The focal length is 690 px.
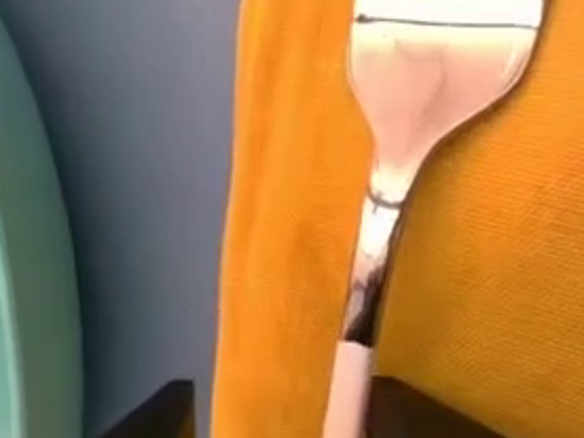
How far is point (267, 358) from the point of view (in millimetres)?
118

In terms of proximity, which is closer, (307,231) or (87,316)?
(307,231)

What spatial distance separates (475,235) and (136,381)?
0.09 metres

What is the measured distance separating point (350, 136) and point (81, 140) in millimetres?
72

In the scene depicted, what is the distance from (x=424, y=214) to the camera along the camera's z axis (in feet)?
0.33

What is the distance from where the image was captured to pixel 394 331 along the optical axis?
4.06 inches

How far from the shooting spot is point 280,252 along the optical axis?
115mm

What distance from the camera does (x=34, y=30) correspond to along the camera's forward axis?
0.16 meters

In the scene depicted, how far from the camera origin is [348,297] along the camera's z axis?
0.346 feet

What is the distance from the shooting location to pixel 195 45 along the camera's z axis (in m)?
0.13

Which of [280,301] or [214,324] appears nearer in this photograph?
[280,301]

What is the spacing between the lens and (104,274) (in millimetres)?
153

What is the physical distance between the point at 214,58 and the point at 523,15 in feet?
0.19

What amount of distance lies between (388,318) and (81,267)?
8.4 centimetres

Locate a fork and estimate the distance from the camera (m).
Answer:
(432, 49), 0.097 m

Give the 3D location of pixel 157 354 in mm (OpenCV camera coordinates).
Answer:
(-30, 30, 146)

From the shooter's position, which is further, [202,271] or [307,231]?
[202,271]

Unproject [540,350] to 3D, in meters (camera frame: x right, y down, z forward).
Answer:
(0.032, 0.017, 0.092)
